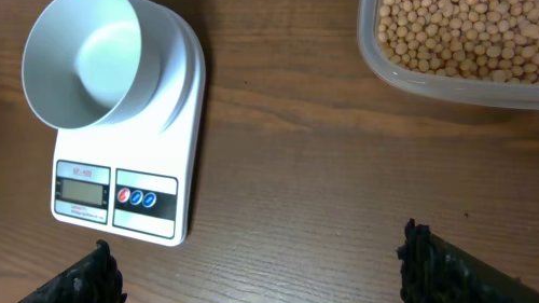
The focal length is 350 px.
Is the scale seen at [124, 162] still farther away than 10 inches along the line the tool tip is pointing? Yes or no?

No.

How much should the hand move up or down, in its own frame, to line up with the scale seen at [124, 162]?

3.1 inches down.

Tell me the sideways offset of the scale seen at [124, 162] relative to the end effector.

4.6 inches to the left.

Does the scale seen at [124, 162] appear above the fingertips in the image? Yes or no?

Yes.

